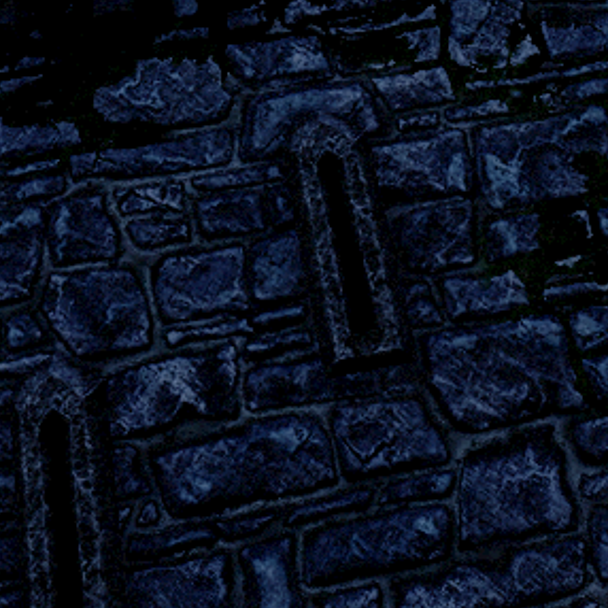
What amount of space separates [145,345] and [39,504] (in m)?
1.33

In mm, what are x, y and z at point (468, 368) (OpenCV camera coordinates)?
(1245, 490, 5011)

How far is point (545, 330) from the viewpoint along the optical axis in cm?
504

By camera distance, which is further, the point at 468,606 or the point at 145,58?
the point at 145,58

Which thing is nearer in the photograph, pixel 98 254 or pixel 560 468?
pixel 560 468

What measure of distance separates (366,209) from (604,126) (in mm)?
2122

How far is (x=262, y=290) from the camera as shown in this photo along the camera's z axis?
17.4 feet

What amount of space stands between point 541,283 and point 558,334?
1.37 feet

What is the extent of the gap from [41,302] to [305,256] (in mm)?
2077

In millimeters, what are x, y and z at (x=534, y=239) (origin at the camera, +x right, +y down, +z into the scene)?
(1829, -507, 5260)

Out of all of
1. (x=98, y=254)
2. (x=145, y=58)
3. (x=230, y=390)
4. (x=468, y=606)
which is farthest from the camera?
(x=145, y=58)

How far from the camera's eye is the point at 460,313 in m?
5.14

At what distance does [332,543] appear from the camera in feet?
15.5

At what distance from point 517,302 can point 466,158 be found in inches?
50.3

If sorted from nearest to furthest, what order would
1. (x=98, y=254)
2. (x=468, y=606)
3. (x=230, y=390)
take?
1. (x=468, y=606)
2. (x=230, y=390)
3. (x=98, y=254)

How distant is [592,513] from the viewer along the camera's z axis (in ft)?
15.2

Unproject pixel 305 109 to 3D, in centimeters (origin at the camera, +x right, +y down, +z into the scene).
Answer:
(3, -162, 575)

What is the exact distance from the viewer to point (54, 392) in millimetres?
5103

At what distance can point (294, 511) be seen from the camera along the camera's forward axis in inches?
190

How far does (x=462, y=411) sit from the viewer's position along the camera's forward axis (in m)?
4.92

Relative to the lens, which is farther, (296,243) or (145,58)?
(145,58)

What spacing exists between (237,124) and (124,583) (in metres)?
3.64

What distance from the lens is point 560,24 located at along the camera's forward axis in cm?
580
